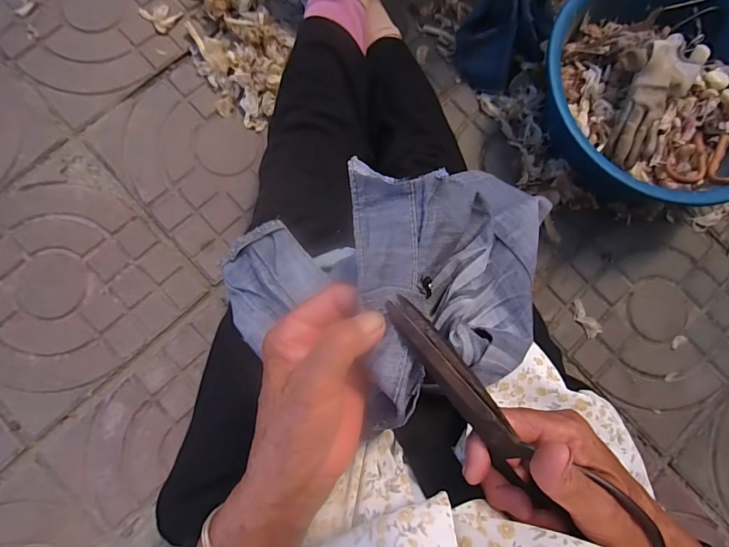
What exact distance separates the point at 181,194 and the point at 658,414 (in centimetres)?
76.3

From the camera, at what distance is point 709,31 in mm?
552

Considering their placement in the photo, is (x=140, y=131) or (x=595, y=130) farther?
(x=140, y=131)

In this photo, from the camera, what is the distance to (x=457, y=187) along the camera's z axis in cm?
30.3

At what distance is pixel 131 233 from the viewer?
635mm

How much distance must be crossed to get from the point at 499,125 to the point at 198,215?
18.74 inches

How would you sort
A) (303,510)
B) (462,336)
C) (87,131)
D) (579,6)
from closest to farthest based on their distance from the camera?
(303,510)
(462,336)
(579,6)
(87,131)

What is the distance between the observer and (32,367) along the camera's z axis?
0.615 m

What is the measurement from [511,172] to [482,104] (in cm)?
11.9

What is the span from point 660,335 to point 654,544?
1.517 ft

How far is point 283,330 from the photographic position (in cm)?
23.6

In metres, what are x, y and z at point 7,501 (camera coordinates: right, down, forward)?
(-0.461, 0.298, 0.592)

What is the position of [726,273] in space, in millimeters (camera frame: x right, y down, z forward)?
(545, 0, 568)

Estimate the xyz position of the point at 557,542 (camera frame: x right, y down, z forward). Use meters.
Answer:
(0.096, 0.133, 0.196)

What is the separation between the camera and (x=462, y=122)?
63.6 cm

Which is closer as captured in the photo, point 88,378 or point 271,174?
point 271,174

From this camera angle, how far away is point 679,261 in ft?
1.895

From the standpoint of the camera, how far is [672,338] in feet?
1.829

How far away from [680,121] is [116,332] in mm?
833

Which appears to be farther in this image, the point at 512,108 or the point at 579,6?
the point at 512,108

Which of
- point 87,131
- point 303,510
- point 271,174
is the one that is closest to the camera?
point 303,510

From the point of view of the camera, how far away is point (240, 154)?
2.112ft
